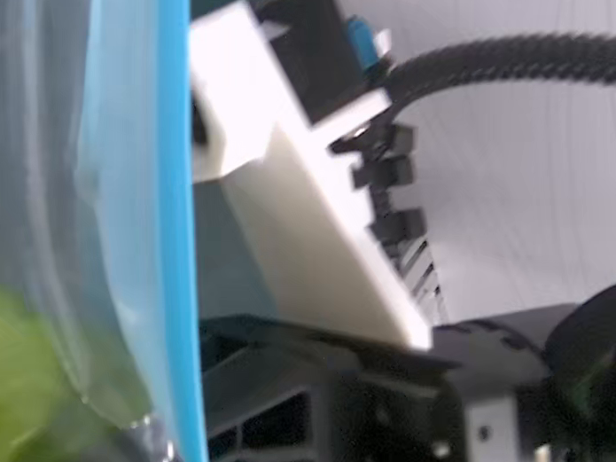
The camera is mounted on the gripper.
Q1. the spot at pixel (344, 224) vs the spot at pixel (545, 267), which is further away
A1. the spot at pixel (545, 267)

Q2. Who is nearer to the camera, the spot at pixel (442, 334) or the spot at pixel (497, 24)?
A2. the spot at pixel (442, 334)

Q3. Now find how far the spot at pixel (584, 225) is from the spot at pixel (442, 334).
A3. 54.3cm

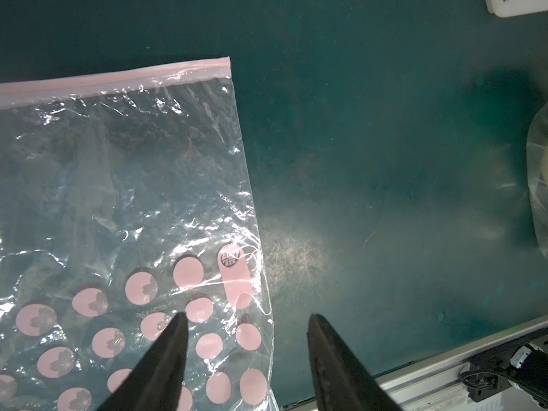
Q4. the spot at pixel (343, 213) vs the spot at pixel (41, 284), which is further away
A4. the spot at pixel (343, 213)

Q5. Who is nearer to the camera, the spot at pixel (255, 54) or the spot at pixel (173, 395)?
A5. the spot at pixel (173, 395)

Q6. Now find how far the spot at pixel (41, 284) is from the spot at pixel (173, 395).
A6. 16.3cm

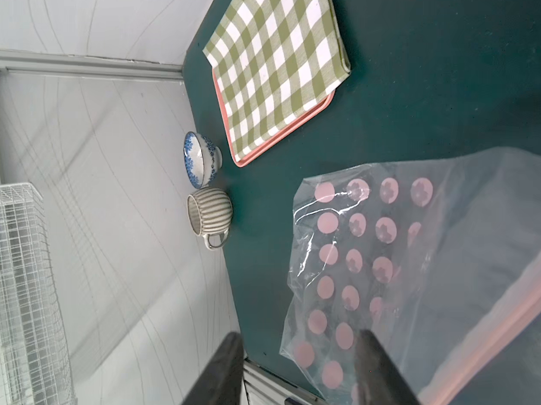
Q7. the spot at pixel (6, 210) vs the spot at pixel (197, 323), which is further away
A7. the spot at pixel (197, 323)

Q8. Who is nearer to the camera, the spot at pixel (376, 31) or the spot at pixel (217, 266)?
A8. the spot at pixel (376, 31)

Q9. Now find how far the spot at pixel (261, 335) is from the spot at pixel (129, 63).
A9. 68.0cm

